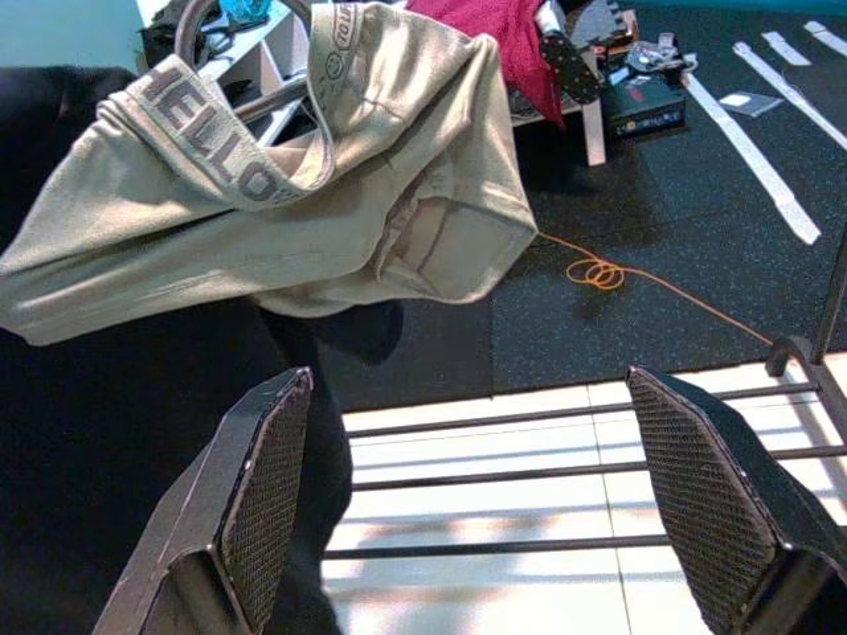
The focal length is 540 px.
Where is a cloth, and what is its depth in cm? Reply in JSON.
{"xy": [166, 212], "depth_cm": 25.6}
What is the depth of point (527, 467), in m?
0.906
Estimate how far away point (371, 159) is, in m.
0.302
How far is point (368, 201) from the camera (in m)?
0.299
